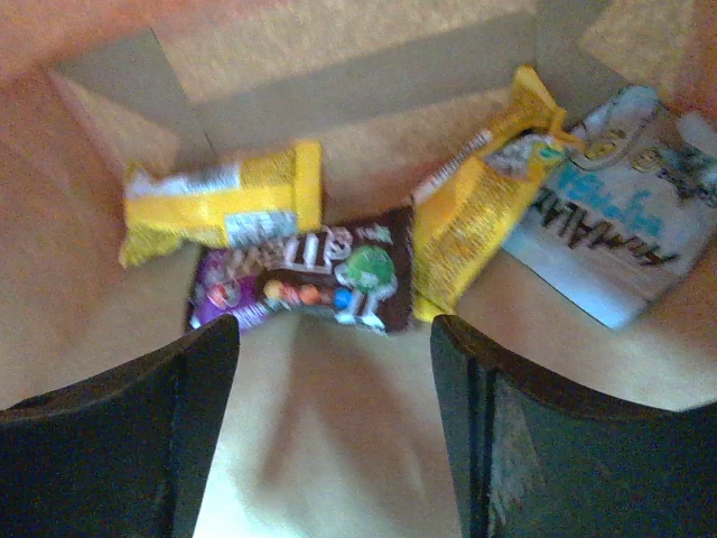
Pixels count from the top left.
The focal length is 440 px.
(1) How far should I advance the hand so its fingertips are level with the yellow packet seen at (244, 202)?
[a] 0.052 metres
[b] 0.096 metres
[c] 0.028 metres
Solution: b
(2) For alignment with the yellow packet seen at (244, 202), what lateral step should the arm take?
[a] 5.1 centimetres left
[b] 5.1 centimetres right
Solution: a
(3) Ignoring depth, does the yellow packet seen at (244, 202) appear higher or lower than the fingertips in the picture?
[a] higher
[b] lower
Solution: a
